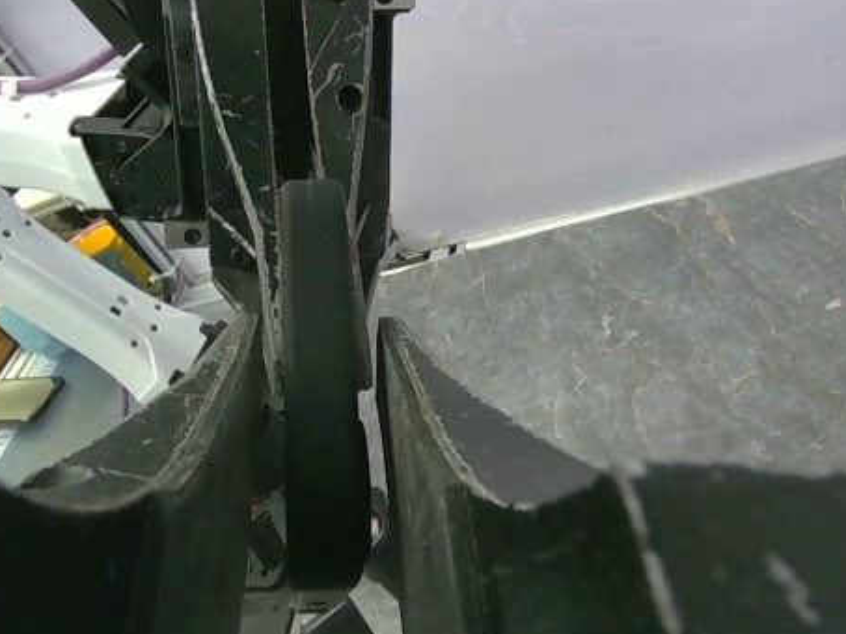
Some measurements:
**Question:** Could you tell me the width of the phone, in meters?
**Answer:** Approximately 0.012 metres.

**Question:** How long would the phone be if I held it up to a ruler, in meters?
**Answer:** Approximately 0.070 metres.

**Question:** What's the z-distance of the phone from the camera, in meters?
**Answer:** Approximately 0.116 metres.

